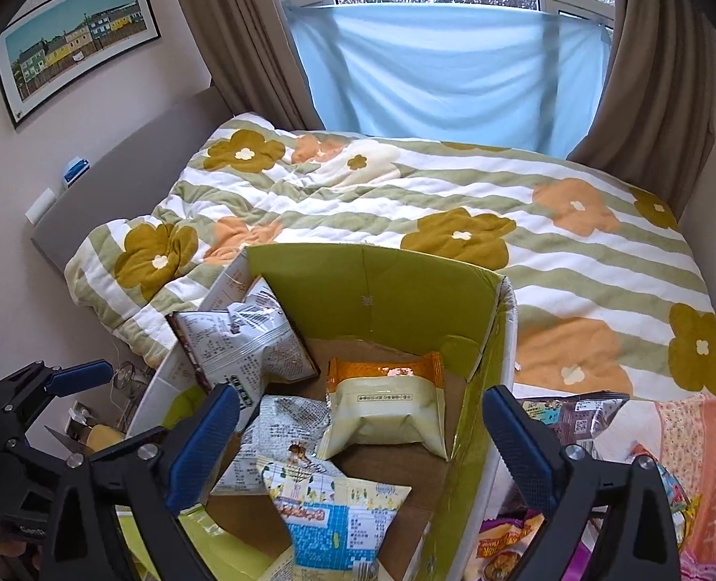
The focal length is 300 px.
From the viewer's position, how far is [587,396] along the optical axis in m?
0.179

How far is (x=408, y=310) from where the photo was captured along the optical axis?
27.4 cm

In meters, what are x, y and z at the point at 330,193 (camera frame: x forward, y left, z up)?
(0.815, 0.078, 0.275)

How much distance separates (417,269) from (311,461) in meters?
0.176

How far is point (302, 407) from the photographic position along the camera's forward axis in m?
0.240

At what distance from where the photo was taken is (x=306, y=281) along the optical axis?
11.41 inches

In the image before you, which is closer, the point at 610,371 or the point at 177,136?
the point at 610,371

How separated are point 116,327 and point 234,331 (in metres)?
0.670

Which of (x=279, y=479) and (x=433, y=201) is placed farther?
(x=433, y=201)

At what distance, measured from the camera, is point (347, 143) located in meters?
0.942

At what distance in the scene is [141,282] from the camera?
0.616m

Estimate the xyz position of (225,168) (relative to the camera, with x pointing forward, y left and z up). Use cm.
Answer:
(86.0, 43.5, 41.0)

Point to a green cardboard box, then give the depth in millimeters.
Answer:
(382,284), 268 millimeters

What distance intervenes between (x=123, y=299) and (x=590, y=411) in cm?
89.3

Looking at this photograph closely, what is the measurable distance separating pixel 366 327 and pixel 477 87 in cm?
111.1

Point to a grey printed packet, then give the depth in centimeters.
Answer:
(280,425), 21.9 centimeters

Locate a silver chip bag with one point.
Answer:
[241, 343]

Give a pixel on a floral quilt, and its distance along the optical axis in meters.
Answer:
(479, 217), 0.648 meters

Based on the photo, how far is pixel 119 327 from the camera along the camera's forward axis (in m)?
0.604

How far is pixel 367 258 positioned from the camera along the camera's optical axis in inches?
10.12

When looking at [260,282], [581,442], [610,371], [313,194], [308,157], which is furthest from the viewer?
[308,157]
